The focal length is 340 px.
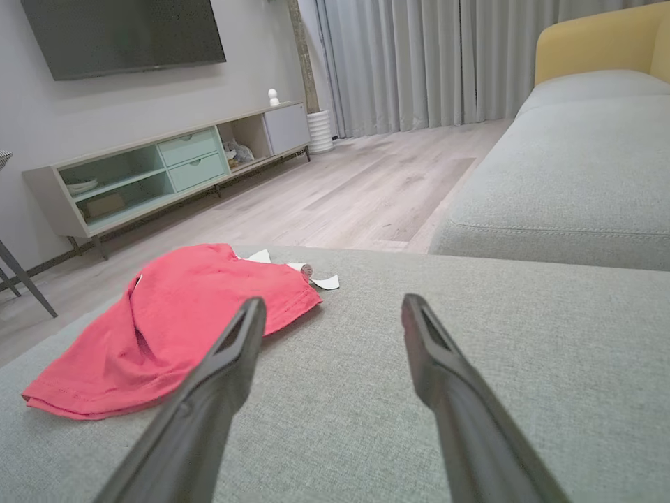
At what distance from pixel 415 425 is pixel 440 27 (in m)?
3.648

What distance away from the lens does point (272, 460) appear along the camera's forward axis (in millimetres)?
188

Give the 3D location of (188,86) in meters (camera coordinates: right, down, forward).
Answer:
(-1.022, -1.143, 2.453)

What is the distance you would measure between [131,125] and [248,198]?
0.813 m

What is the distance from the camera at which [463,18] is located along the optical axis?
2990 mm

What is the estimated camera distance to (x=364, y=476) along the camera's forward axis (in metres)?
0.168

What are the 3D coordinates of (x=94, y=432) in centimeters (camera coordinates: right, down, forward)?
(-17.9, 13.4, 23.8)

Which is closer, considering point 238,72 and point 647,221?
point 647,221

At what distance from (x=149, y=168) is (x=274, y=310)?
2098mm

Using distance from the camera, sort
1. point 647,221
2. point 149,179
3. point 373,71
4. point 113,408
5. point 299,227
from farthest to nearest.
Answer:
point 373,71 > point 149,179 > point 299,227 > point 647,221 > point 113,408

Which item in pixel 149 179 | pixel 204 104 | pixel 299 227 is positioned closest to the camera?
pixel 299 227

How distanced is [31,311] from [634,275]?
1.911 metres

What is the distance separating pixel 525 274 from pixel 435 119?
3.467m

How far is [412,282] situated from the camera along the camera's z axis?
328 mm

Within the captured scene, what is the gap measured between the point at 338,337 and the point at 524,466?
0.715 ft

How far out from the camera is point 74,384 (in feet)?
0.889

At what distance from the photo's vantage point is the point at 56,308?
4.492 feet

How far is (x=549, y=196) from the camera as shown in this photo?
52.0 cm

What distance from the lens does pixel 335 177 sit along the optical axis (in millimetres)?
2405

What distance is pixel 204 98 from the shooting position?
8.396 feet

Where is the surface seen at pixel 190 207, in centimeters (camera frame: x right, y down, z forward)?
(-101.4, -30.2, 242.0)

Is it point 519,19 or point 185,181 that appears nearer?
point 185,181

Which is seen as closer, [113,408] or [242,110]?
[113,408]
